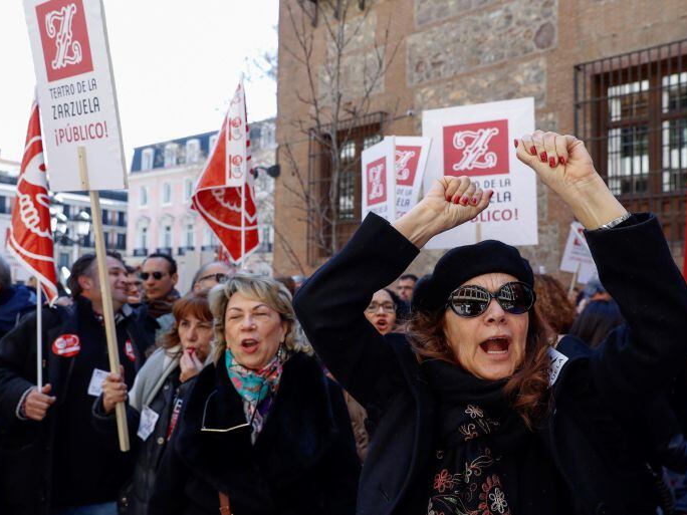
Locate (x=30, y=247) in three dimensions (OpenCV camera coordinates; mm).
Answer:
(-2009, -65, 4577)

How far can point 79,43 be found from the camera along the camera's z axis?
4097 millimetres

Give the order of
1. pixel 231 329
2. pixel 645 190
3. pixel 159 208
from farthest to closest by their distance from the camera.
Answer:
pixel 159 208 > pixel 645 190 > pixel 231 329

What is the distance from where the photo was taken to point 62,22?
418cm

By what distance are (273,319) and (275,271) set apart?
10.0 metres

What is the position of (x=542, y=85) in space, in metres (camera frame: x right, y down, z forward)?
(2.92, -2.51, 10.37)

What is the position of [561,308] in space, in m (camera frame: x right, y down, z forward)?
(1.44, 0.34, 4.66)

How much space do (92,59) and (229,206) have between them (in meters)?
3.15

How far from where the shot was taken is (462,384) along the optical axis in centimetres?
214

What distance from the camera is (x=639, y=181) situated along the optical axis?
9527 millimetres

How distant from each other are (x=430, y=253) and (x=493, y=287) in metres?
9.50

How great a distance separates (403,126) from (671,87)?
4203 millimetres

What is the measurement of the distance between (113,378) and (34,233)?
1.42 meters

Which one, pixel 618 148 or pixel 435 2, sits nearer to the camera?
pixel 618 148

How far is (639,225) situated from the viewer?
1.86m

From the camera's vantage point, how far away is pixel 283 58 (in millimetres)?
13688

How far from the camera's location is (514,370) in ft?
7.16

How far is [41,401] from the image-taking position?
410cm

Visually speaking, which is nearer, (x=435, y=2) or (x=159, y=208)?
(x=435, y=2)

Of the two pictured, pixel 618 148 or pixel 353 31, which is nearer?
pixel 618 148

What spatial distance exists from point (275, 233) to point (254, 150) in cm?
1690

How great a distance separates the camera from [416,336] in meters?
2.36

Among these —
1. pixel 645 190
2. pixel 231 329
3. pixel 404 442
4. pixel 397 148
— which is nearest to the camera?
pixel 404 442
